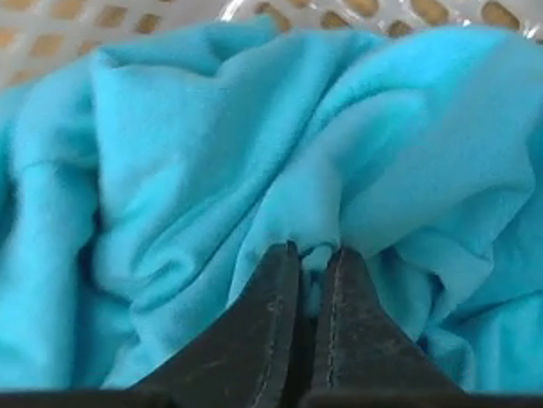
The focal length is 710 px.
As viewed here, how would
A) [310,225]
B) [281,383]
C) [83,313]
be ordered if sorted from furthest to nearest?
[83,313], [310,225], [281,383]

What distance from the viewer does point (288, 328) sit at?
99mm

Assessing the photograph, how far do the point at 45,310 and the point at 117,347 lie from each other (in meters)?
0.018

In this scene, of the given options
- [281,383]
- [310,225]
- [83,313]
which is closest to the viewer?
[281,383]

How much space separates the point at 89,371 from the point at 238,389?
0.091 metres

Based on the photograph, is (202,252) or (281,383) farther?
(202,252)

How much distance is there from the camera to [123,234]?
0.149 meters

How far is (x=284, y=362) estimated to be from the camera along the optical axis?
87 mm

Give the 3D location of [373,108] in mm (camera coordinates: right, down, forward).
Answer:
(22, -21, 151)

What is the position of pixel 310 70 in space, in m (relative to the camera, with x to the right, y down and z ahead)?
(0.009, -0.030, 0.158)

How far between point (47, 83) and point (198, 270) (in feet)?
0.161

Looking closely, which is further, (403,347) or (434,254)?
(434,254)

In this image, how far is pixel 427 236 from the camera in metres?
0.148

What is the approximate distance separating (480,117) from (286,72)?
4.4 cm

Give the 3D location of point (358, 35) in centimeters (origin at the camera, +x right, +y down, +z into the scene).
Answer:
(2.1, -4.1, 16.7)

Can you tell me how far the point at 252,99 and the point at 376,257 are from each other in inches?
1.69

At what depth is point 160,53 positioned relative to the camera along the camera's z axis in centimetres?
14.8

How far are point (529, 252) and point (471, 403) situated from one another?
0.437 ft

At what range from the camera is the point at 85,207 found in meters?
0.151

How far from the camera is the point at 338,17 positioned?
0.189m

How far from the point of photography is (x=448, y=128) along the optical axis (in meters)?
0.145

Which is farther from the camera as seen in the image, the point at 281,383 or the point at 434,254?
the point at 434,254

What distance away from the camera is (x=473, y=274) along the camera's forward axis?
14.9 cm
